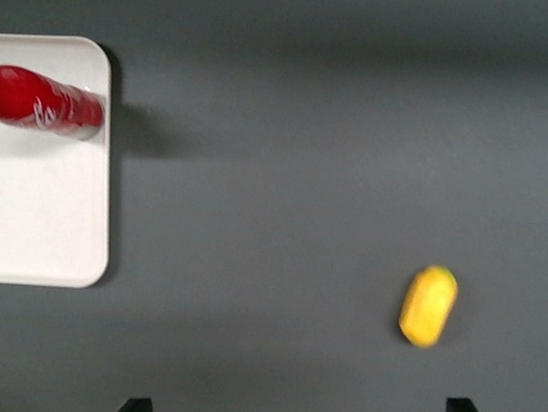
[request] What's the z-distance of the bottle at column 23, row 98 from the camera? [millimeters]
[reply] About 443 millimeters from the camera.
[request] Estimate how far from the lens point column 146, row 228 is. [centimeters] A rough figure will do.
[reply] 56 centimeters, roughly.
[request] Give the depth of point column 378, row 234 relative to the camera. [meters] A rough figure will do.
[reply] 0.52 meters.
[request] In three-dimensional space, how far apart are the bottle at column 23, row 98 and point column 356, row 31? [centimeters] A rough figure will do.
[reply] Close to 32 centimeters.
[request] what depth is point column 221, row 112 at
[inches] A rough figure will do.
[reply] I'd say 21 inches.
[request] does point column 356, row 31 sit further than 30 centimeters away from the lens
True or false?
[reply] true
